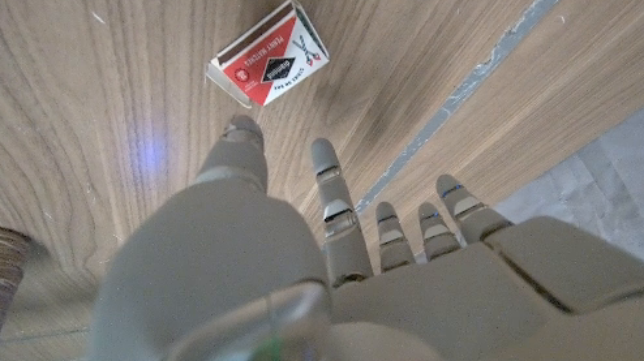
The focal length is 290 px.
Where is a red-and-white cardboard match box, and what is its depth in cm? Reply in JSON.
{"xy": [277, 55], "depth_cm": 16.9}
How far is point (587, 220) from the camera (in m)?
0.38
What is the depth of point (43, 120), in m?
0.18
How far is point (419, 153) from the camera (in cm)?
30.8
